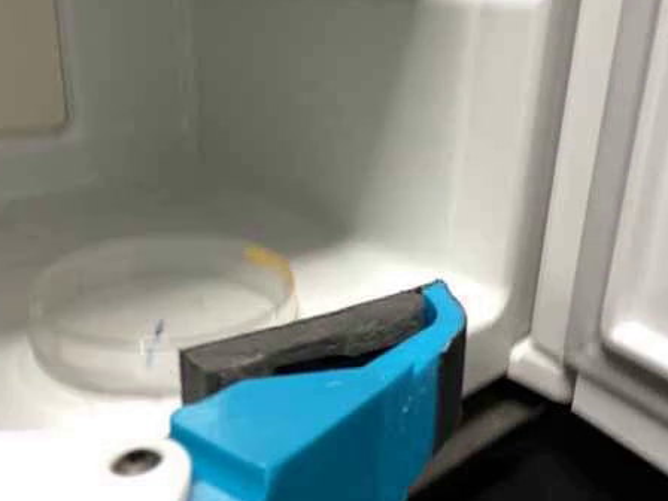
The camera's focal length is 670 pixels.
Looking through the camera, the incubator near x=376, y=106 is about 31 cm away.
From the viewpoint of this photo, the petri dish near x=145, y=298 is 28 cm away.
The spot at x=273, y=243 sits 35 cm from the camera.
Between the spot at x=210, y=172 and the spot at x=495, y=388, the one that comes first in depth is the spot at x=495, y=388.
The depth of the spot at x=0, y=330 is 26 cm.
